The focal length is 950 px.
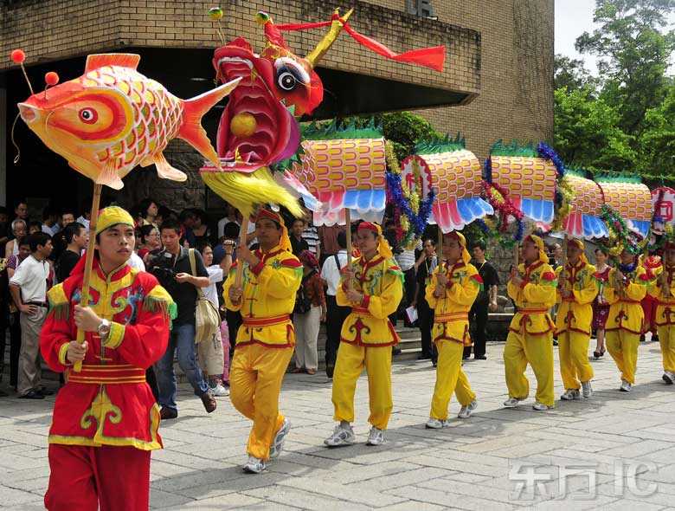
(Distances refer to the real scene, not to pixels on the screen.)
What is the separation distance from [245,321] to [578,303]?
4626mm

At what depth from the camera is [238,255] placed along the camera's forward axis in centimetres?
685

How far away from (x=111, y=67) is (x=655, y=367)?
10717mm

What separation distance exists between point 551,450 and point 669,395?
3.87 metres

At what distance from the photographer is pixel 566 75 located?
47.4 m

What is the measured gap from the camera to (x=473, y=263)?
14250 millimetres

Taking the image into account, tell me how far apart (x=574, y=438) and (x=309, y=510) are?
316 cm

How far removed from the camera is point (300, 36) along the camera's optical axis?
1225cm

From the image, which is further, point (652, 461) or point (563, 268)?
point (563, 268)

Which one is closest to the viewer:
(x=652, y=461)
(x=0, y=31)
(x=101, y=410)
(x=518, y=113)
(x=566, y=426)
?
(x=101, y=410)

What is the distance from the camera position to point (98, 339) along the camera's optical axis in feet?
15.0

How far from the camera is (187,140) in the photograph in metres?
5.33

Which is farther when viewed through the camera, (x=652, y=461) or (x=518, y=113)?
(x=518, y=113)

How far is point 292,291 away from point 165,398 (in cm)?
241

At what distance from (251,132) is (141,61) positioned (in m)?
6.49

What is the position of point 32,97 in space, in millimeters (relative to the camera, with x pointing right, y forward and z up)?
(-1394, 4363, 722)

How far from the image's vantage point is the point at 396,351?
13820 millimetres

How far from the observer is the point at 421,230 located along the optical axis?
316 inches

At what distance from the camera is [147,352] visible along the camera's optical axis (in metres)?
4.53

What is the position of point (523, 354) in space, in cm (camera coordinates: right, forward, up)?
(189, 967, -100)

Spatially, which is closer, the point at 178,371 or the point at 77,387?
the point at 77,387

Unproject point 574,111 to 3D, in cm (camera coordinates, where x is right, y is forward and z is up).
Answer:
(806, 3250, 491)

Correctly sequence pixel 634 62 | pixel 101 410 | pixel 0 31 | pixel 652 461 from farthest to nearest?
pixel 634 62
pixel 0 31
pixel 652 461
pixel 101 410
